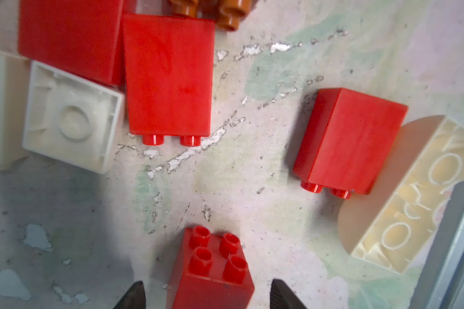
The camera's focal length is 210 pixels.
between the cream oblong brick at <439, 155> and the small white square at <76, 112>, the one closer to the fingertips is the small white square.
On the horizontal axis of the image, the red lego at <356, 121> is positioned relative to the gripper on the right.
